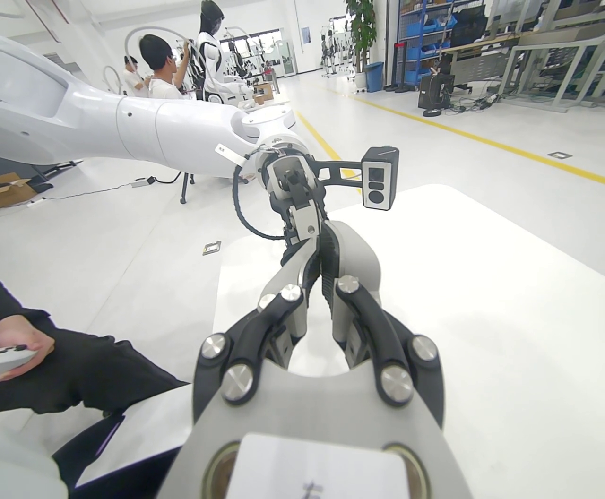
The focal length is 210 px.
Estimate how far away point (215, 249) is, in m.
1.59
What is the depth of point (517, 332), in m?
0.28
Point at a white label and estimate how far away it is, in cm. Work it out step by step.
Position in the image: (272, 467)
Edge pixels: (235, 466), (404, 466)
Apparent size = 404 - 235 = 169 px
Real size ≈ 3.5 cm
Distance from the camera = focal length × real size / apparent size = 210 × 3.5 / 169 = 4.3 cm
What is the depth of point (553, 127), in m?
2.18
